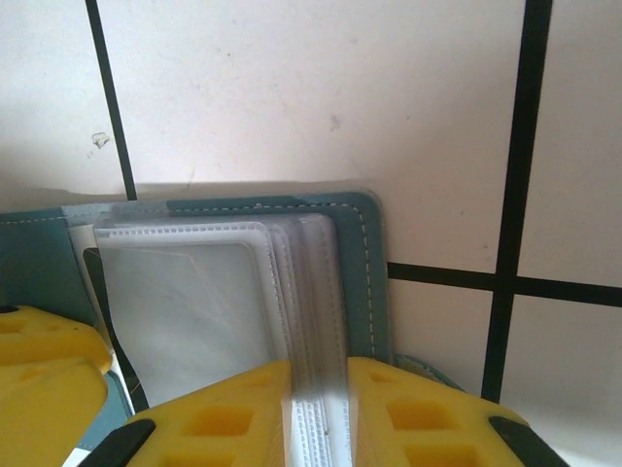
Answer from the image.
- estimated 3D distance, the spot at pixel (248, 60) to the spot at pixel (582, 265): 3.1 inches.
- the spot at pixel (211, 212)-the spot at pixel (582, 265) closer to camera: The spot at pixel (582, 265).
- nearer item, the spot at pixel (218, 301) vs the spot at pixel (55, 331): The spot at pixel (218, 301).
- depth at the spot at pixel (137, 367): 4.5 inches.
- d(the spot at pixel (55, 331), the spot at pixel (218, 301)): 2.5 inches.
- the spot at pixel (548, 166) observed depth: 2.7 inches.
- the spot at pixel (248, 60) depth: 3.3 inches.
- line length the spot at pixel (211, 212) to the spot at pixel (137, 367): 2.2 inches.
